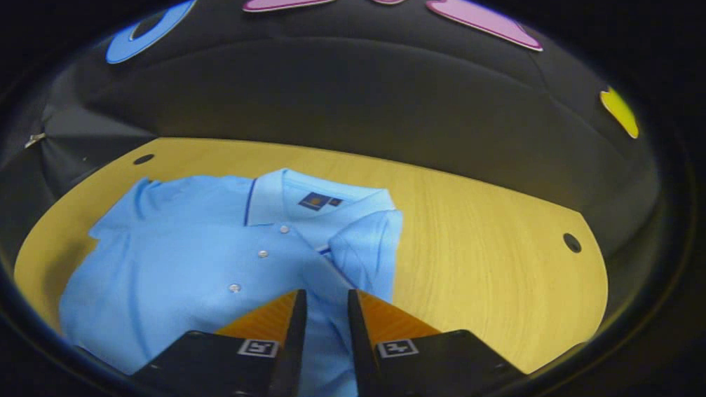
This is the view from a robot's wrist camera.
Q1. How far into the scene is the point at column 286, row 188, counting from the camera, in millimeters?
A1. Approximately 283 millimeters.

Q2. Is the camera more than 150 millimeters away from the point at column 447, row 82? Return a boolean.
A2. True

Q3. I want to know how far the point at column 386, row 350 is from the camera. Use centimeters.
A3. Approximately 6.7 centimeters.

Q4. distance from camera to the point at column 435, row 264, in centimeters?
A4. Approximately 21.7 centimeters.

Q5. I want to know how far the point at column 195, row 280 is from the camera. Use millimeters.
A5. Approximately 154 millimeters.

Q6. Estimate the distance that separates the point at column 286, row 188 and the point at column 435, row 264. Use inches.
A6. Approximately 8.3 inches.

